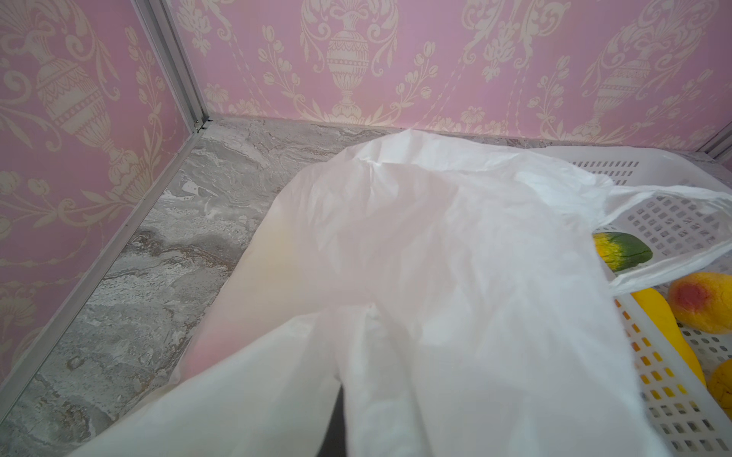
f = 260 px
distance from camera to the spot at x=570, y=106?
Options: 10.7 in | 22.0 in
22.0 in
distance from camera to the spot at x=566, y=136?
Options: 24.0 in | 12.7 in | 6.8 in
24.0 in
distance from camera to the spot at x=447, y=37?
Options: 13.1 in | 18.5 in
18.5 in
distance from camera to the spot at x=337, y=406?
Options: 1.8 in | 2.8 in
2.8 in
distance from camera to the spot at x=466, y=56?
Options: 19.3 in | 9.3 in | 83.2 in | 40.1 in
19.3 in
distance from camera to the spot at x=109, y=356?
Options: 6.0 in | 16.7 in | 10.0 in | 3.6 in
10.0 in
